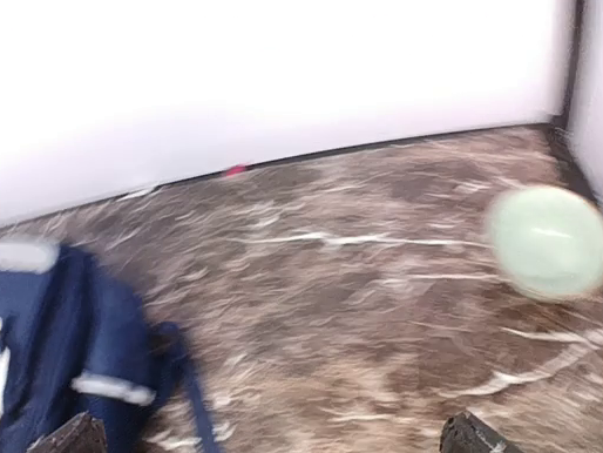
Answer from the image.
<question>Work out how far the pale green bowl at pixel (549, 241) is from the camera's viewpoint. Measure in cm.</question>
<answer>33.8 cm</answer>
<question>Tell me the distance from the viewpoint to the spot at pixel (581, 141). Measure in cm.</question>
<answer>47.6 cm</answer>
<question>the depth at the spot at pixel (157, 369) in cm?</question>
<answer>36.8 cm</answer>
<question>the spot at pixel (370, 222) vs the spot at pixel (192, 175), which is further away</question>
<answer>the spot at pixel (192, 175)</answer>
